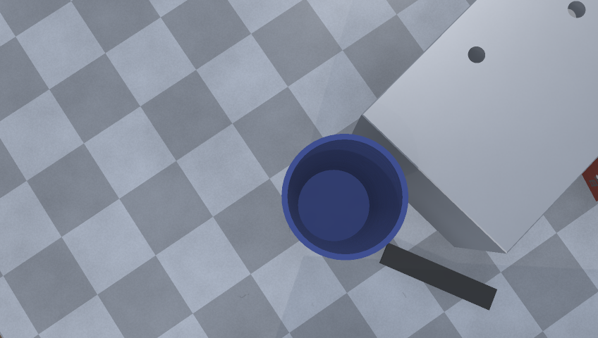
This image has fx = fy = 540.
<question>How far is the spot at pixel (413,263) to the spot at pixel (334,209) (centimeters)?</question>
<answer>5.2 cm</answer>
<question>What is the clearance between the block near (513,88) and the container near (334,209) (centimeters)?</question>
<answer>0.6 cm</answer>
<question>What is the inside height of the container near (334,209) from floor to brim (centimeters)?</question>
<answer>8.4 cm</answer>
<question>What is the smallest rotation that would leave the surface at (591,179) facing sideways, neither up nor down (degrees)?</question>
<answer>0°</answer>
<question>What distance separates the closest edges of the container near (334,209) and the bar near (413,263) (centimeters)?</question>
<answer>1.4 cm</answer>
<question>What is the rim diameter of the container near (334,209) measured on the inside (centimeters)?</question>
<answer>4.5 cm</answer>
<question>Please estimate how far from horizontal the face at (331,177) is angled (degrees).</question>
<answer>0°</answer>
